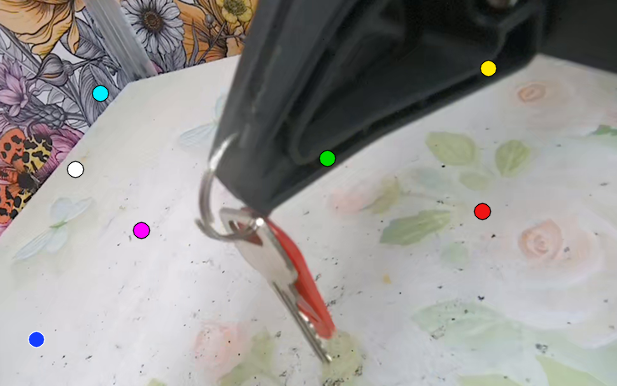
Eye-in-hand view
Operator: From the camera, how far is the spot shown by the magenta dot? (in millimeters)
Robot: About 440mm
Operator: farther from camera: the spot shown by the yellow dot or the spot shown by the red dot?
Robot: The spot shown by the red dot
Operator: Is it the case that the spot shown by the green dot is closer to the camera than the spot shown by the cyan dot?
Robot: Yes
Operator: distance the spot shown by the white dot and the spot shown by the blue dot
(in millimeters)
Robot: About 295mm
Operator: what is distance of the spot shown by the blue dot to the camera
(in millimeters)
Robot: About 367mm
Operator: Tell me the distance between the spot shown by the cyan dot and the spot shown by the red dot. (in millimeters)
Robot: About 703mm
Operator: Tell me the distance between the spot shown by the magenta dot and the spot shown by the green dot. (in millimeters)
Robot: About 390mm
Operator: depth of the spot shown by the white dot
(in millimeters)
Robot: About 599mm
